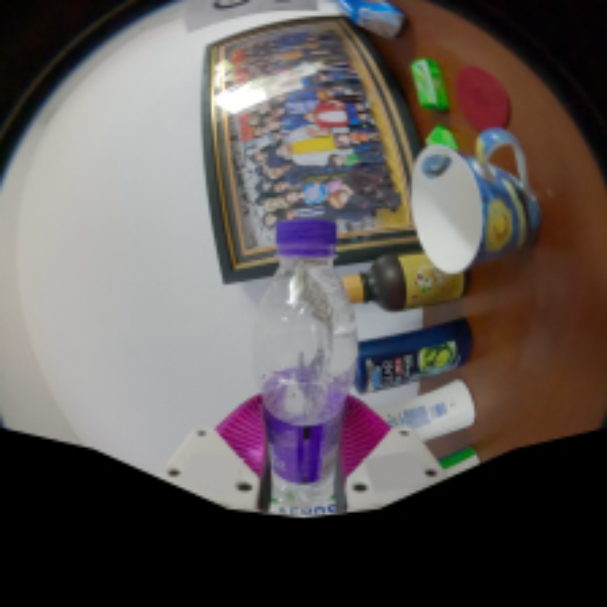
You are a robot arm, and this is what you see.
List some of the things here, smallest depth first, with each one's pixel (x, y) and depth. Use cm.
1. blue mug: [470, 212]; 10.8 cm
2. green packet: [440, 136]; 19.3 cm
3. green packet: [467, 453]; 22.4 cm
4. brown bottle: [394, 283]; 25.4 cm
5. white tube: [445, 410]; 25.6 cm
6. dark blue bottle: [383, 364]; 26.4 cm

